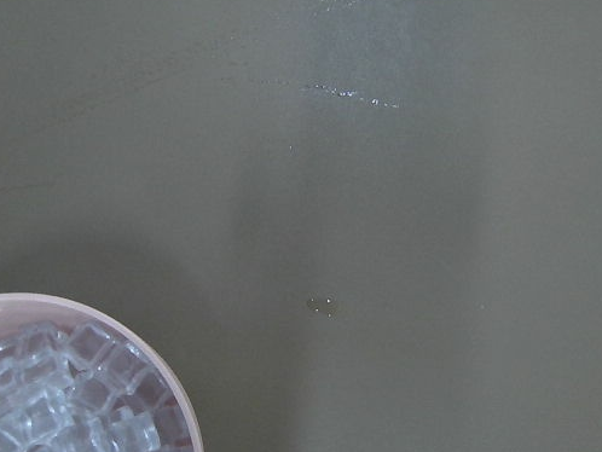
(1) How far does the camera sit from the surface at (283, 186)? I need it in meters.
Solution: It's 0.398 m away.
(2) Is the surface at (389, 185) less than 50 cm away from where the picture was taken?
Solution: yes
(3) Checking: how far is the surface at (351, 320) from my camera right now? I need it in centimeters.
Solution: The camera is 38.0 cm from the surface at (351, 320).
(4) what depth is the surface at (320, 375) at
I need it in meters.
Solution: Somewhere near 0.374 m.
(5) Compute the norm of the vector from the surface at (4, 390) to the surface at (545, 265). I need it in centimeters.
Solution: ~35.0 cm
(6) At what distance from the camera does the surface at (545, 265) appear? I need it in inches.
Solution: Approximately 15.0 in.
